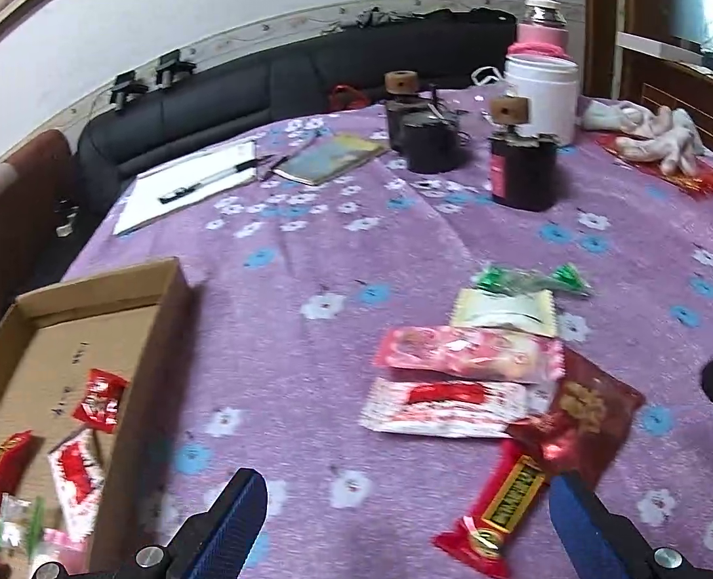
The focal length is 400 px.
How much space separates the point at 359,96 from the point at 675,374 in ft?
3.596

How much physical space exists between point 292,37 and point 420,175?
1361 mm

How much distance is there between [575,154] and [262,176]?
14.15 inches

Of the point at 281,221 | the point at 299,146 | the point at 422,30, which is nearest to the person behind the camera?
the point at 281,221

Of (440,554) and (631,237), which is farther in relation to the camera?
(631,237)

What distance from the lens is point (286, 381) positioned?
0.216 meters

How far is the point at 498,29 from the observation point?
124.8 centimetres

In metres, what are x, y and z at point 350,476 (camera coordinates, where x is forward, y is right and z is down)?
(0.166, -0.004, 0.083)

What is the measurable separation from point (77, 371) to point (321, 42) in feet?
4.605

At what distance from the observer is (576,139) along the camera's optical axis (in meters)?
0.428

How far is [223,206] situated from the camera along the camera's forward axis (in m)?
0.418

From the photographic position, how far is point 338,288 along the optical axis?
0.872 feet

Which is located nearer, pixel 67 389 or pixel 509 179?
pixel 67 389

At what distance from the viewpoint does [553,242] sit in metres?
0.273

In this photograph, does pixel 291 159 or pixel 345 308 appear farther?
pixel 291 159

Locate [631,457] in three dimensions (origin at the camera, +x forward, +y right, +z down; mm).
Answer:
(143, 128, 74)

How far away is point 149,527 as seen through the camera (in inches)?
6.23

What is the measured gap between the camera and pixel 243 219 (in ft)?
1.248

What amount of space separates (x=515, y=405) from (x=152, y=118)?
150.8cm

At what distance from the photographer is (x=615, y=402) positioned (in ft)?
0.495

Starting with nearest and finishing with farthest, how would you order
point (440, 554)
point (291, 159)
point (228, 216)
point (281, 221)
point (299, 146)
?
1. point (440, 554)
2. point (281, 221)
3. point (228, 216)
4. point (291, 159)
5. point (299, 146)

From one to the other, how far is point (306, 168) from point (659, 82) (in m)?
1.234

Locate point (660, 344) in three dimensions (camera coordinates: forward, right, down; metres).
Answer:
(0.187, 0.178, 0.025)
